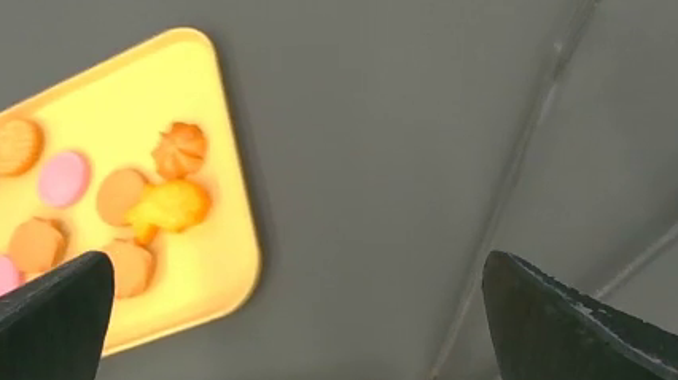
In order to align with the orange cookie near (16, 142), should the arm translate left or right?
From what I can see, left.

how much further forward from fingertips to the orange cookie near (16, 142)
26 cm along the approach axis.

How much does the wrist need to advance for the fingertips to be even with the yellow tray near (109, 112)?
About 27 cm along the axis.

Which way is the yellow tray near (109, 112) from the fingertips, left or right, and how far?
Maybe 15 cm to the left.

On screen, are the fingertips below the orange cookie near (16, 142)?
Yes.

